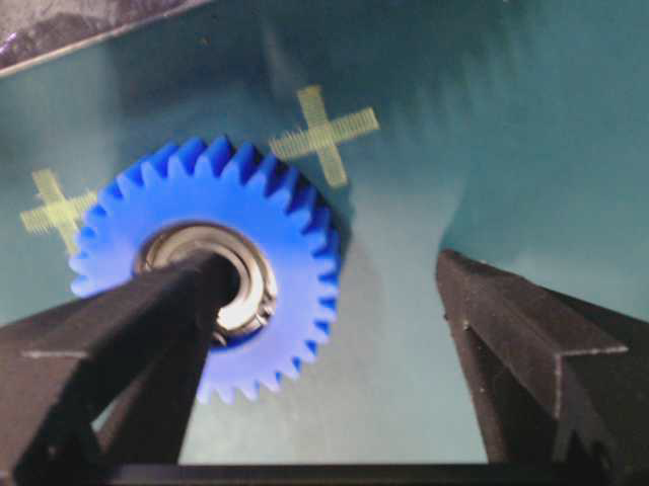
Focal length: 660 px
Q: Depth of the small gear near (295, 237) from the viewer?
A: 14.9 cm
Q: Estimate the true distance between the small gear near (295, 237) and point (113, 398).
A: 6.1 cm
Q: i need the depth for point (81, 345)
A: 9.6 cm
Q: Estimate the distance between the camera and point (222, 321).
A: 16.4 cm
